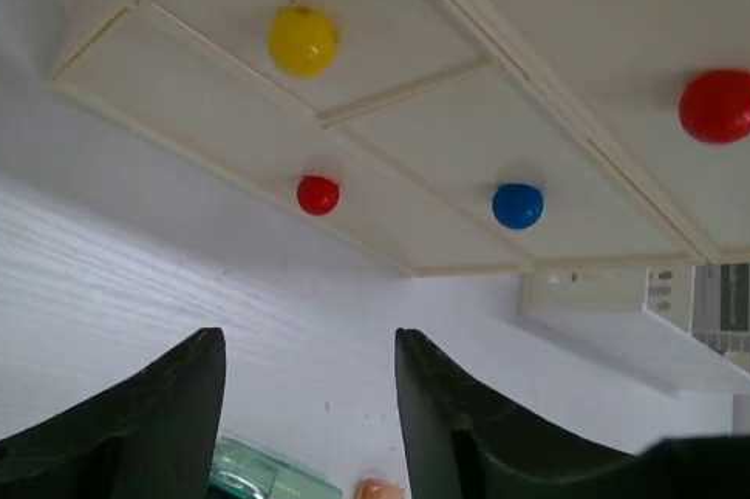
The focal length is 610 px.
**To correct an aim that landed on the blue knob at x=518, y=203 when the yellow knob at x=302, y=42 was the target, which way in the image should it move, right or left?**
left

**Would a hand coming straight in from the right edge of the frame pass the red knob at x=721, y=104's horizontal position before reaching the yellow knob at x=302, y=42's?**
yes

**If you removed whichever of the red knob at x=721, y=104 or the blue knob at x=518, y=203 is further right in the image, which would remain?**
the blue knob

